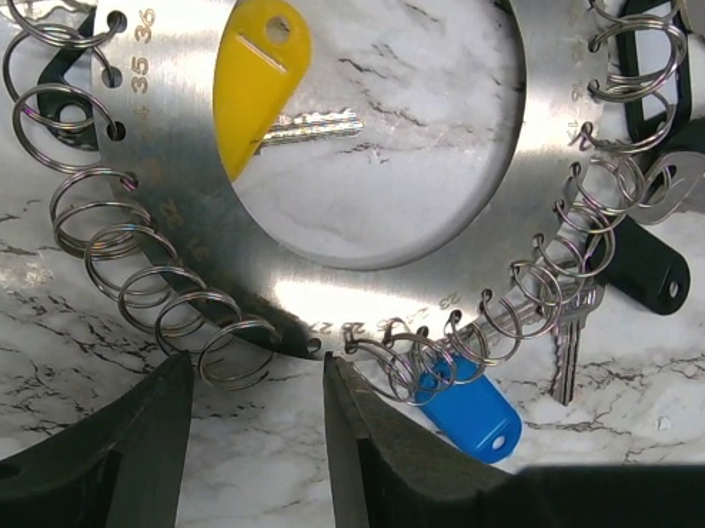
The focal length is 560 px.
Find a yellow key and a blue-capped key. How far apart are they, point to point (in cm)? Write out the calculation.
Yellow key: pixel (266, 49), depth ≈ 13.1 cm
Blue-capped key: pixel (474, 414), depth ≈ 17.8 cm
Offset across the image ≈ 11.6 cm
Depth offset = 17.8 - 13.1 = 4.7 cm
Straight-line distance = sqrt(offset across the image^2 + depth offset^2) = sqrt(11.6^2 + 4.7^2) = 12.5 cm
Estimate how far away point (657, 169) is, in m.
0.17
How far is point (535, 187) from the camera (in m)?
0.16
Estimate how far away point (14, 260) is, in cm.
13.6
